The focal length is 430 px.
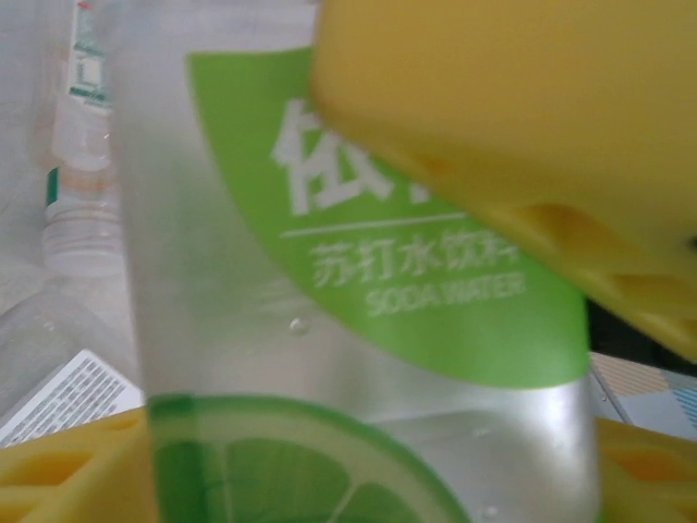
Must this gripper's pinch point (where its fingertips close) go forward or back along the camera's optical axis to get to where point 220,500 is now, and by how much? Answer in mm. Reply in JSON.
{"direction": "back", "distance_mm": 39}

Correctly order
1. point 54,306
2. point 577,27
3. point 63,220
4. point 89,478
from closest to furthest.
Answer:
point 577,27, point 89,478, point 63,220, point 54,306

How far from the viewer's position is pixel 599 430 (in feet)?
0.240

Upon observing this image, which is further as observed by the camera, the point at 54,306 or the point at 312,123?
the point at 54,306

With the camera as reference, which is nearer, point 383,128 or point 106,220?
point 383,128

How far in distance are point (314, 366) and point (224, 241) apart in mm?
18

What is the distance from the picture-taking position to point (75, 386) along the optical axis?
172 millimetres

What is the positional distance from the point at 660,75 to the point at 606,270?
0.018 meters

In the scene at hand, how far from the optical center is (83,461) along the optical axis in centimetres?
6.6

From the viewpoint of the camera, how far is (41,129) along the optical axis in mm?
248

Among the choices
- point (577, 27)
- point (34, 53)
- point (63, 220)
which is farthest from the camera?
point (34, 53)

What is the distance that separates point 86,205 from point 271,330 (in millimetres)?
200

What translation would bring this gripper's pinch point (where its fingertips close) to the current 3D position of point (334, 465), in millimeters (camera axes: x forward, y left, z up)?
(-40, 2, 10)

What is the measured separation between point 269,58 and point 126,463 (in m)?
0.065

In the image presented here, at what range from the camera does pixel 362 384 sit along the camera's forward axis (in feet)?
0.165

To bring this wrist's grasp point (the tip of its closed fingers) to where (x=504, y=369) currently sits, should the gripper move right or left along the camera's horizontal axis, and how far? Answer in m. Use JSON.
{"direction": "right", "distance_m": 0.018}

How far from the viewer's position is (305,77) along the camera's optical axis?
1.85 inches

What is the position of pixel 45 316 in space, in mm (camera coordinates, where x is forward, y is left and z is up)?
(218, 153, -28)

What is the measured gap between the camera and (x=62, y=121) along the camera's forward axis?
0.205 metres

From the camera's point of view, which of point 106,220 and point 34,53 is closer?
point 106,220

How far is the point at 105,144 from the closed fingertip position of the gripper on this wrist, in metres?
0.201

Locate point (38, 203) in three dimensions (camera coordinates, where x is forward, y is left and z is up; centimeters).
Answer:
(23.4, 16.8, 3.3)

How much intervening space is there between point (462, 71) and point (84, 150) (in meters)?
0.229

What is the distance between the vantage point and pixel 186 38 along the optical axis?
0.049 metres

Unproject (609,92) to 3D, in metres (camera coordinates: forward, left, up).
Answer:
(0.033, -0.021, 0.013)

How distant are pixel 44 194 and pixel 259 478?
250 millimetres

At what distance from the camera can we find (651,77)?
0.032 meters
